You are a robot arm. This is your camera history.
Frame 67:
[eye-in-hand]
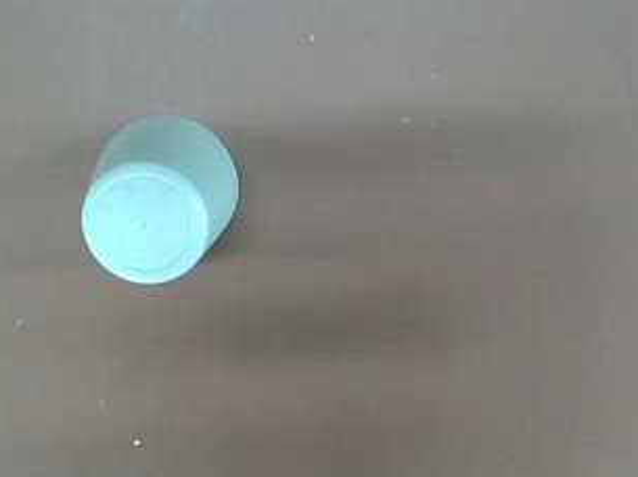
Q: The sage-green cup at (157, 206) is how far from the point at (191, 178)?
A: 1.9 centimeters
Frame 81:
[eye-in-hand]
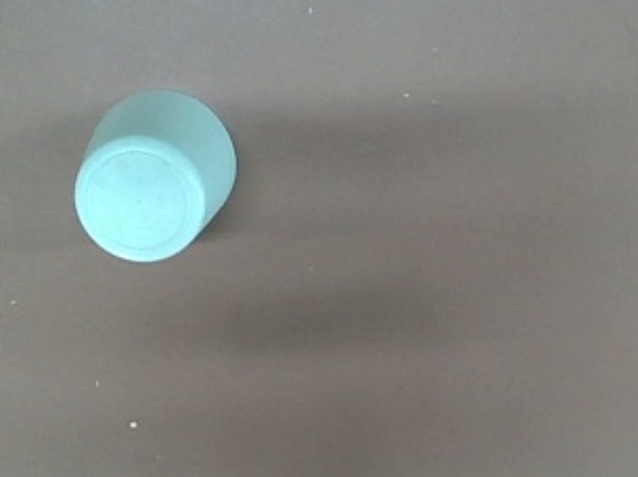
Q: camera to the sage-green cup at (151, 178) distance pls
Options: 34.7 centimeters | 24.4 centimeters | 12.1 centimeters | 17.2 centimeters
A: 34.7 centimeters
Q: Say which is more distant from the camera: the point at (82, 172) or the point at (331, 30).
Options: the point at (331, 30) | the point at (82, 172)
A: the point at (331, 30)
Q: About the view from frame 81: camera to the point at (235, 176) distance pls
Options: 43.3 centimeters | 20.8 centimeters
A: 43.3 centimeters
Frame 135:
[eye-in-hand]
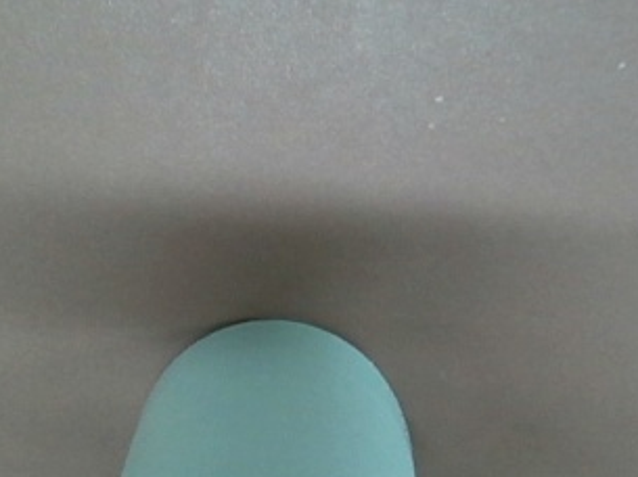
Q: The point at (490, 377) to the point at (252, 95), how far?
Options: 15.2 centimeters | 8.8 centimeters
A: 8.8 centimeters
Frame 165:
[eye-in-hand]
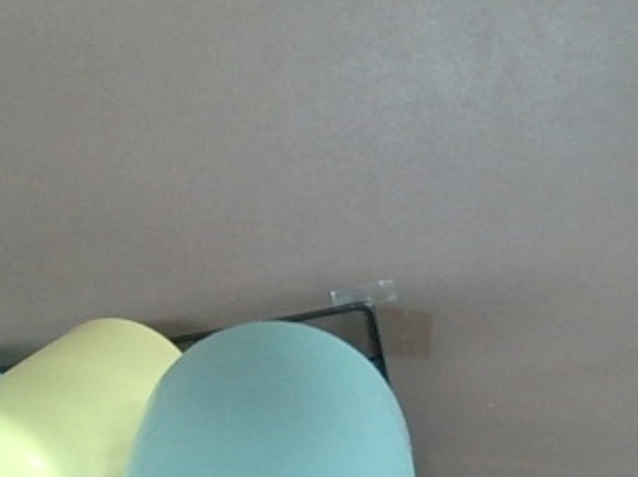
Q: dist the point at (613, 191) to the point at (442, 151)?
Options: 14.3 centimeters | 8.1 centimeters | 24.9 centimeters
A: 8.1 centimeters
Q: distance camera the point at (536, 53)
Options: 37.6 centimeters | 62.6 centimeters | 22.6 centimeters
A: 37.6 centimeters
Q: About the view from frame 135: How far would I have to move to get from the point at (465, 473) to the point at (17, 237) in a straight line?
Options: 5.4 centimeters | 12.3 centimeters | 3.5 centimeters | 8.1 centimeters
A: 12.3 centimeters
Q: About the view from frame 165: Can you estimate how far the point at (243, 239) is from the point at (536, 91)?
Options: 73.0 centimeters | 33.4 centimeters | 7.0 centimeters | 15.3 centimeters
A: 15.3 centimeters
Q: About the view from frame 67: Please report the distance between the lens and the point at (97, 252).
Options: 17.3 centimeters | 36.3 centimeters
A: 36.3 centimeters
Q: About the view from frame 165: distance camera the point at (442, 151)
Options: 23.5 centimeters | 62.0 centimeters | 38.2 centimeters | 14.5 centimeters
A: 38.2 centimeters
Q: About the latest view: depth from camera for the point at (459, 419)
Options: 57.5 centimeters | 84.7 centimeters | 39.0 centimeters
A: 39.0 centimeters
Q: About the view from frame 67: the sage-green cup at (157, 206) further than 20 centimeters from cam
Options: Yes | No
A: Yes
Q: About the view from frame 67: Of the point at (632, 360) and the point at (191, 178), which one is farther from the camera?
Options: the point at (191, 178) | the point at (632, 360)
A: the point at (632, 360)
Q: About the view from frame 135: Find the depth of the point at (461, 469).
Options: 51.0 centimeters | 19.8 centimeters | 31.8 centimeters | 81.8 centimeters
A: 19.8 centimeters
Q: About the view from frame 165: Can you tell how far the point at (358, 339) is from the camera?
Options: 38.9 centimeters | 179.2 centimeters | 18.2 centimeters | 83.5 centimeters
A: 38.9 centimeters
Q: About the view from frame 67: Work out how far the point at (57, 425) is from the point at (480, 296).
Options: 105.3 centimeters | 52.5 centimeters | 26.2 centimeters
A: 26.2 centimeters
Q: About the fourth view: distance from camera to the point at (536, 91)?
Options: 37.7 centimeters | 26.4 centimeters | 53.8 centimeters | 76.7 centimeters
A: 37.7 centimeters
